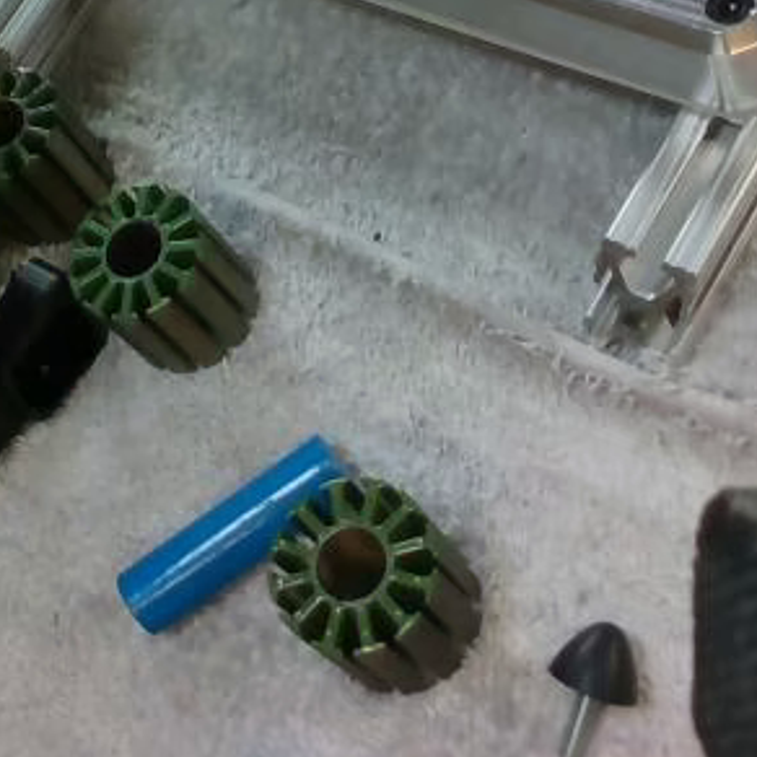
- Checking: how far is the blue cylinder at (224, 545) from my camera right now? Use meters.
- Around 0.388 meters.
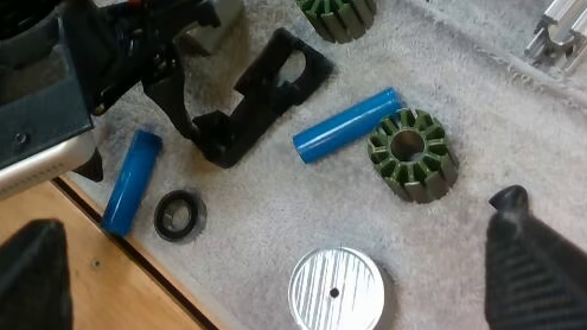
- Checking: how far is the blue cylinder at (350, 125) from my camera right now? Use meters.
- Around 0.395 meters.
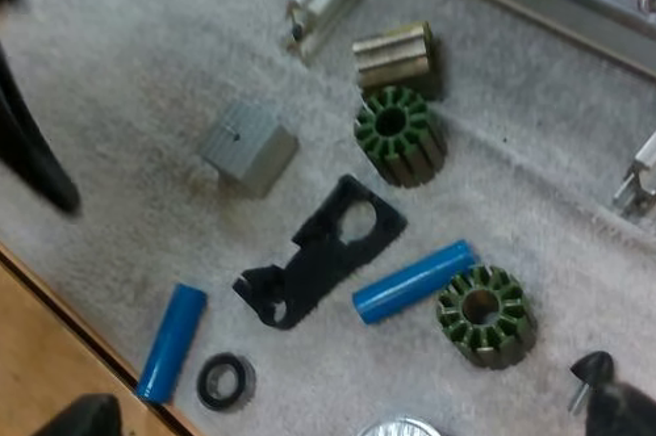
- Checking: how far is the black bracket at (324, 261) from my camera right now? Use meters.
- Around 0.430 meters.
